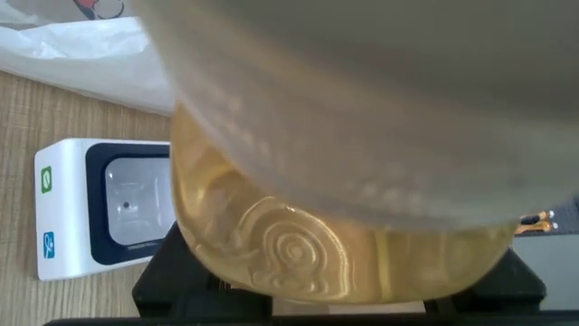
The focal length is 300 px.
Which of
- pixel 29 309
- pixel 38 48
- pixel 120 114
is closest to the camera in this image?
pixel 38 48

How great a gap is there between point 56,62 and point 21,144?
96mm

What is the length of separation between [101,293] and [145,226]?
0.261ft

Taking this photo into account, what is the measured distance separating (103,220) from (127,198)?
22 mm

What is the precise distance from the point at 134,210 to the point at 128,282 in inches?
3.31

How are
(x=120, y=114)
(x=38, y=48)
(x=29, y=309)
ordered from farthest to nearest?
(x=120, y=114) > (x=29, y=309) > (x=38, y=48)

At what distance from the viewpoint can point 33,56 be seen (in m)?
0.165

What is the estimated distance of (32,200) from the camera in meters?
0.221

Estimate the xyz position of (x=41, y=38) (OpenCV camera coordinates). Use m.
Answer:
(-0.143, -0.072, 0.170)

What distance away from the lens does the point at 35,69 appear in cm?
17.4

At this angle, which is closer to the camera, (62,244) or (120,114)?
(62,244)

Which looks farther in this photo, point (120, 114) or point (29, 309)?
point (120, 114)

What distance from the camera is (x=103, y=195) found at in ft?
0.683

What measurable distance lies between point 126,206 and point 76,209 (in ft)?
0.101

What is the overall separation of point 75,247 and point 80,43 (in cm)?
13.0

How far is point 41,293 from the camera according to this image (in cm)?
21.4

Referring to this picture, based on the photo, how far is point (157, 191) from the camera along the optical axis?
0.237 meters

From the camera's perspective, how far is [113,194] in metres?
0.213

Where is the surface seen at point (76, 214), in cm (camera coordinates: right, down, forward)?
(-14.1, 3.4, 19.5)

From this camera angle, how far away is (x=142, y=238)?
21.9cm

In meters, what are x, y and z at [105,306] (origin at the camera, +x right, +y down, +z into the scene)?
(-0.152, 0.121, 0.244)

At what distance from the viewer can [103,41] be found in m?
0.185

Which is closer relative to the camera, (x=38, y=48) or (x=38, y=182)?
(x=38, y=48)
